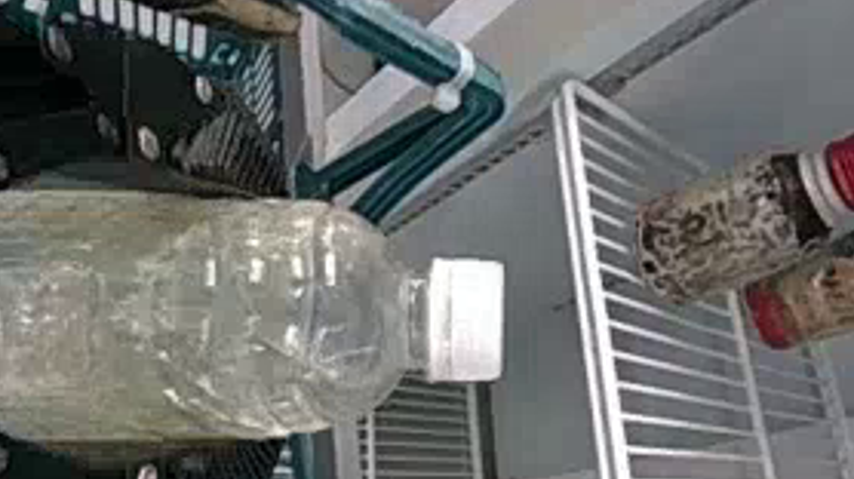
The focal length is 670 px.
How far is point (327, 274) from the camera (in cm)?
14.3
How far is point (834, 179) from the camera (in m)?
0.332
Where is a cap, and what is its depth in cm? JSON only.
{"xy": [465, 293], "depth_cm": 15.9}
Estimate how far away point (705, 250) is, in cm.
36.6
